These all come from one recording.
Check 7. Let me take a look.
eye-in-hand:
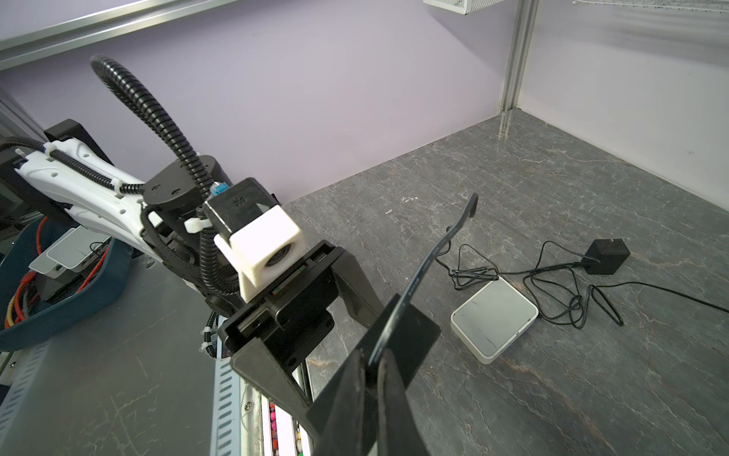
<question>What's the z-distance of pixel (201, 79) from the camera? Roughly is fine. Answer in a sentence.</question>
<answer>Pixel (201, 79) appears at a camera distance of 48 centimetres.</answer>
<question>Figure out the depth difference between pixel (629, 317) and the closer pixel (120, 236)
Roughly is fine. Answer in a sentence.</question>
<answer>In this image, pixel (629, 317) is behind pixel (120, 236) by roughly 5 centimetres.</answer>
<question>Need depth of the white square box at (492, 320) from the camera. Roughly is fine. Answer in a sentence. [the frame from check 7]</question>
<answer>The z-distance from the camera to the white square box at (492, 320) is 35 centimetres.</answer>
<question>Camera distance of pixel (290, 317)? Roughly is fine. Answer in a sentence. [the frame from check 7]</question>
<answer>From the lens, pixel (290, 317) is about 19 centimetres away.</answer>
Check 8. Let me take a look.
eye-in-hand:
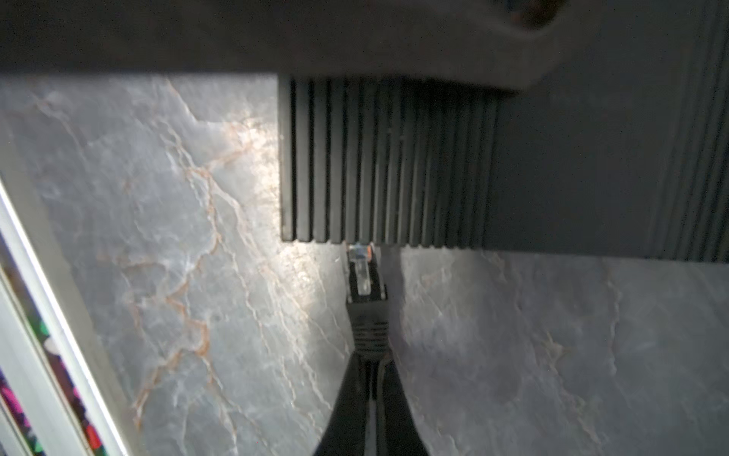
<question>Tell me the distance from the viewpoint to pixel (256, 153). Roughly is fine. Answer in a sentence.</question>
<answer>The distance between the lens and pixel (256, 153) is 9 centimetres.</answer>
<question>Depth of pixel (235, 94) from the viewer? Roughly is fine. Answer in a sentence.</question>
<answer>Pixel (235, 94) lies at roughly 9 centimetres from the camera.</answer>
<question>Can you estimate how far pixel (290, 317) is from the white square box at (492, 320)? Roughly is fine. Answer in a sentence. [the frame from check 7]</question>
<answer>The real-world distance between the white square box at (492, 320) and pixel (290, 317) is approximately 29 centimetres.</answer>
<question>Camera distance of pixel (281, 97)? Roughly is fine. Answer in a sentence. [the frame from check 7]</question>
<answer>Seen from the camera, pixel (281, 97) lies at a depth of 55 centimetres.</answer>
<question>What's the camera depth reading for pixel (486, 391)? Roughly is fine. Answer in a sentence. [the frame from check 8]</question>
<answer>In camera coordinates, pixel (486, 391) has a depth of 10 centimetres.</answer>
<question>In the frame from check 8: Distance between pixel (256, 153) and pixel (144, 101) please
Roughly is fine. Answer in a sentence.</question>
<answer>Pixel (256, 153) and pixel (144, 101) sit about 4 centimetres from each other.</answer>
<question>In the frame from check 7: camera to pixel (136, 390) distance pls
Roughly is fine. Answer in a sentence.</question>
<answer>Pixel (136, 390) appears at a camera distance of 41 centimetres.</answer>
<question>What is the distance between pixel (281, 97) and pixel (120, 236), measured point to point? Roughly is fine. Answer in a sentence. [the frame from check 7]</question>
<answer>The segment joining pixel (281, 97) and pixel (120, 236) has a length of 38 centimetres.</answer>
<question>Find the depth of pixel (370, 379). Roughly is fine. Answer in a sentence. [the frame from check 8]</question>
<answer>From where the picture was taken, pixel (370, 379) is about 8 centimetres away.</answer>
